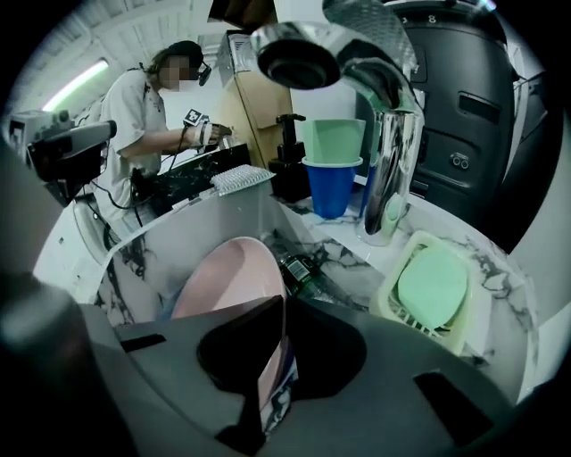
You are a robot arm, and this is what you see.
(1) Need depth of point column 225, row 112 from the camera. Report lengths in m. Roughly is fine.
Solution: 0.58 m
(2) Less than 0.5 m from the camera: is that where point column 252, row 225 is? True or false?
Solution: True
